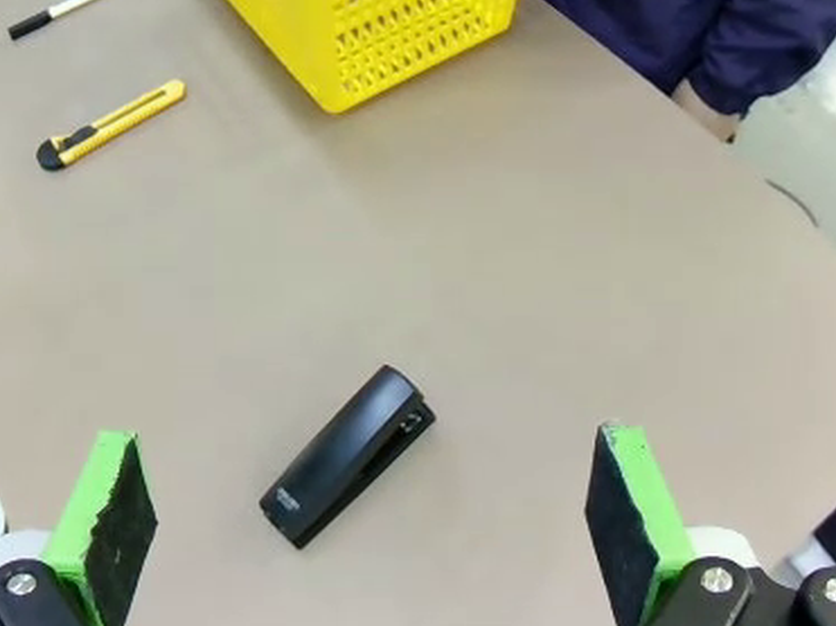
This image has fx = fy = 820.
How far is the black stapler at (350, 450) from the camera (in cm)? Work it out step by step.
Actual span ≈ 11.2 cm
Endpoints: (276, 525), (413, 388)
Span in pixels = sqrt((413 - 276)^2 + (525 - 388)^2) = 194 px
Depth = focal length * actual span / span in pixels = 820 * 11.2 / 194 = 47.3 cm
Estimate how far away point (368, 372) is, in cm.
52.6
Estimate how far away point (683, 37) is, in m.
0.774
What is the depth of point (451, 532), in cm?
45.1
